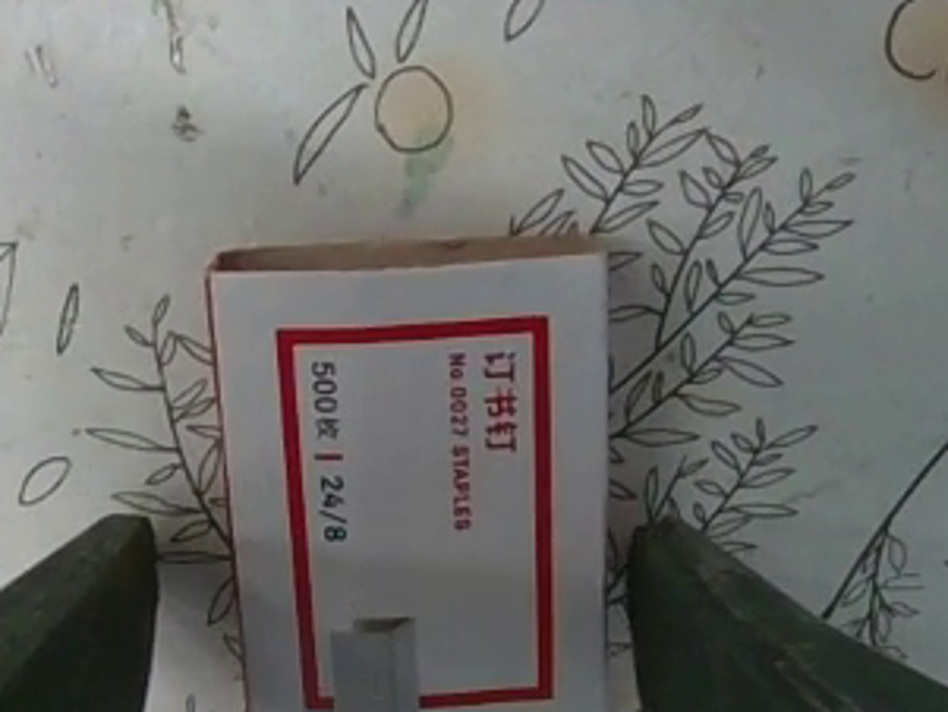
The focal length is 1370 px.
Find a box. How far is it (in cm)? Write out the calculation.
Pixel: (407, 348)
Edge pixels: (235, 556), (603, 546)
Apparent span = √((603 − 235)² + (556 − 546)²) = 368 px
Real span ≈ 3.8 cm
Depth = focal length × real span ÷ apparent span = 1370 × 3.8 ÷ 368 = 14.1 cm
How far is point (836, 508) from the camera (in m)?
0.151
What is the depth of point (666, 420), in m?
0.148
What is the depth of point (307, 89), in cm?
13.7
